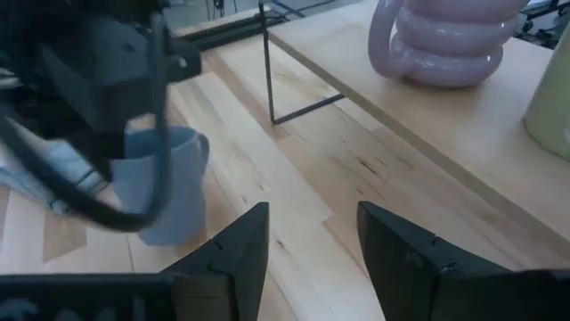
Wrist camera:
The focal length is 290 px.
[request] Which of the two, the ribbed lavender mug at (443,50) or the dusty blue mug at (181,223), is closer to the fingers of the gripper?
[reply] the ribbed lavender mug
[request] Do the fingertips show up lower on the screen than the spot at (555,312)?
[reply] no
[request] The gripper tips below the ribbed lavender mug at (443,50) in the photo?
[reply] yes
